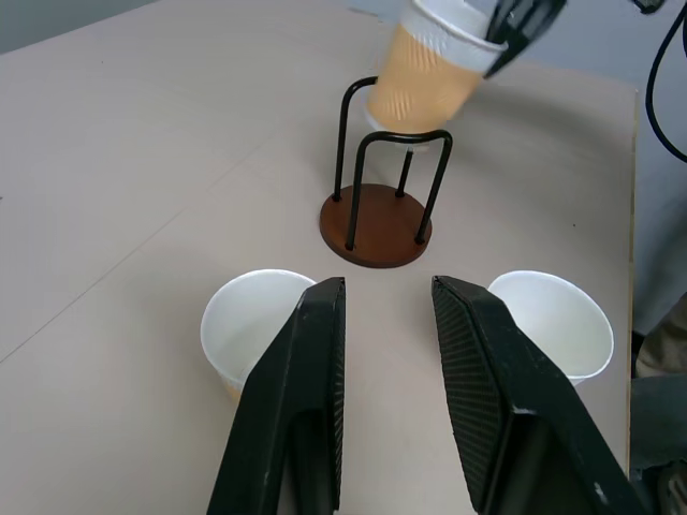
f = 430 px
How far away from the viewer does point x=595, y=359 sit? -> The camera is 0.242 metres from point x=595, y=359.
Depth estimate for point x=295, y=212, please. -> I'd say 0.399 metres.
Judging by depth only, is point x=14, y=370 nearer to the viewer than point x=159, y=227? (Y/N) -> Y.
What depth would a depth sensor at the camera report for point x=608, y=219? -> 0.425 metres.
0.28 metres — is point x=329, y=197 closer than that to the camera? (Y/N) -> N.
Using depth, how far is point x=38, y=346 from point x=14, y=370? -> 0.020 metres or so.
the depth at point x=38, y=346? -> 0.292 metres or so.
